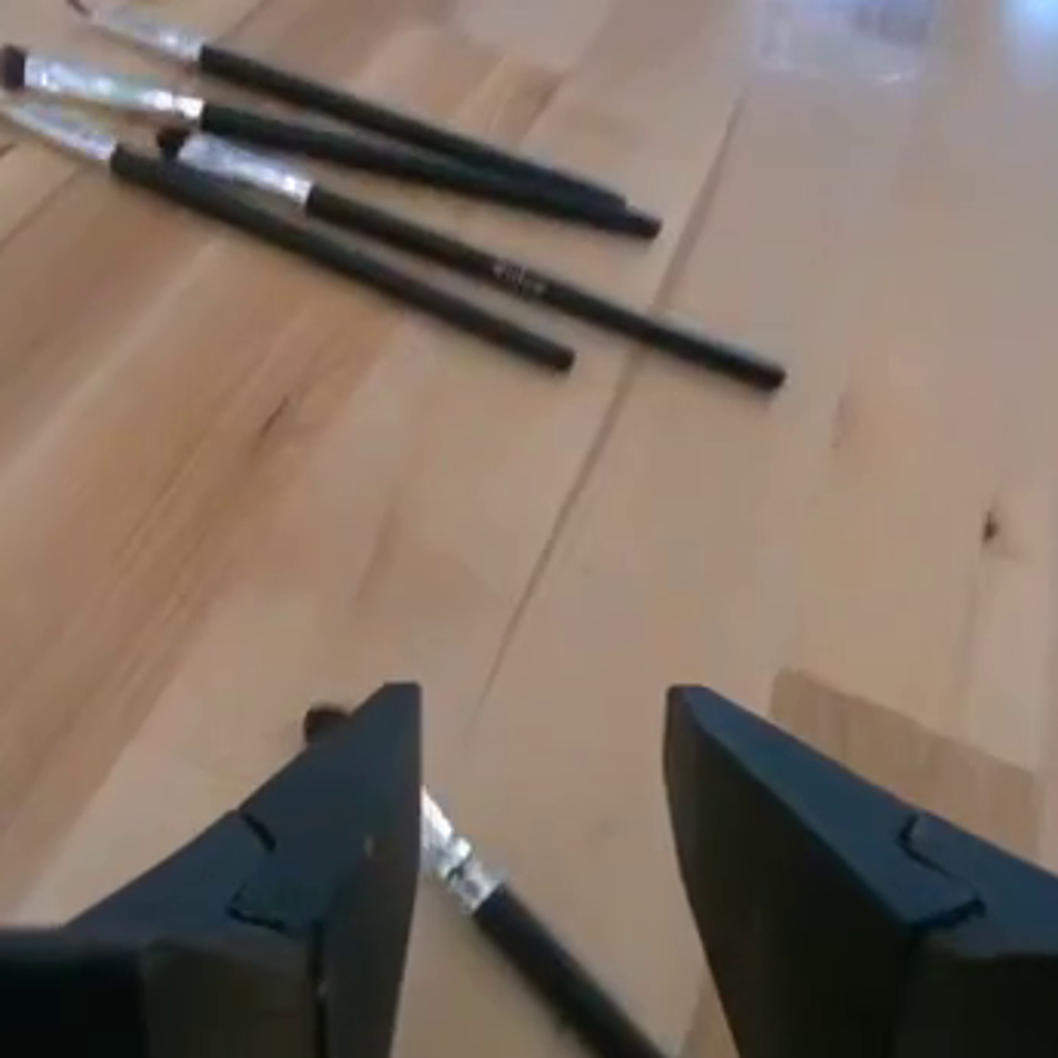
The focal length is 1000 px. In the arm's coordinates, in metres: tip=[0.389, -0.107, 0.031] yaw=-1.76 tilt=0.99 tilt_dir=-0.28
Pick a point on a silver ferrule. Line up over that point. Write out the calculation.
Silver ferrule: at (449, 860)
Where the gripper would land: (495, 860)
Offset right in the picture ≈ -0.007 m
Offset up in the picture ≈ -0.001 m
Picture right, in the arm's axes = (cos(yaw), sin(yaw)) = (cos(-1.76), sin(-1.76)) = (-0.188, -0.982)
Picture up, in the arm's axes = (-sin(yaw), cos(yaw)) = (0.982, -0.188)
Move = offset right * picture right + offset up * picture up = -0.007 * (-0.188, -0.982) + (-0.001) * (0.982, -0.188) = (0.000, 0.007) m
Target = tip + move = (0.389, -0.107) + (0.000, 0.007) = (0.389, -0.100) m
Length of the move = sqrt(0.000^2 + 0.007^2) = 0.007 m
Lined up to begin with (within 0.02 m)? 0.007 < 0.02, so yes
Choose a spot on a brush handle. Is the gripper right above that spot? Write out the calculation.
Brush handle: at (151, 173)
Where the gripper would land: (495, 860)
Offset right in the picture ≈ -0.071 m
Offset up in the picture ≈ 0.136 m
Picture right, in the arm's axes = (cos(yaw), sin(yaw)) = (cos(-1.76), sin(-1.76)) = (-0.188, -0.982)
Picture up, in the arm's axes = (-sin(yaw), cos(yaw)) = (0.982, -0.188)
Move = offset right * picture right + offset up * picture up = -0.071 * (-0.188, -0.982) + 0.136 * (0.982, -0.188) = (0.147, 0.044) m
Target = tip + move = (0.389, -0.107) + (0.147, 0.044) = (0.536, -0.063) m
Length of the move = sqrt(0.147^2 + 0.044^2) = 0.153 m
Lined up (within 0.02 m)? 0.153 >= 0.02, so no
